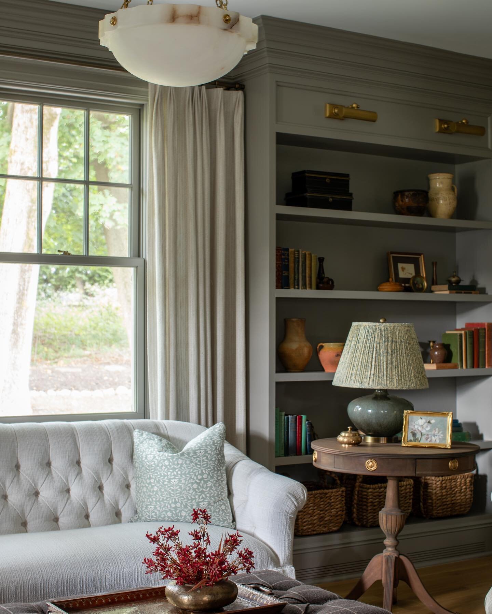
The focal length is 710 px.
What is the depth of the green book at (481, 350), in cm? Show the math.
Opposite edges: (481, 327), (482, 368)
True size ≈ 24.3 cm
Apparent size = √((482 − 481)² + (368 − 327)²) = 41 px
Distance = focal length × true size / apparent size = 710 × 24.3 / 41 = 420.8 cm
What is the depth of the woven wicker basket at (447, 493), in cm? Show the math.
Opposite edges: (413, 496), (473, 496)
True size ≈ 34.7 cm
Apparent size = 473 − 413 = 60 px
Distance = focal length × true size / apparent size = 710 × 34.7 / 60 = 410.6 cm
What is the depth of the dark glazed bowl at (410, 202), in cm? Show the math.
Opposite edges: (392, 202), (428, 202)
True size ≈ 20.7 cm
Apparent size = 428 − 392 = 36 px
Distance = focal length × true size / apparent size = 710 × 20.7 / 36 = 408.2 cm
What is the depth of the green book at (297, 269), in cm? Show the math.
Opposite edges: (297, 249), (297, 289)
True size ≈ 21.4 cm
Apparent size = 289 − 249 = 40 px
Distance = focal length × true size / apparent size = 710 × 21.4 / 40 = 379.8 cm
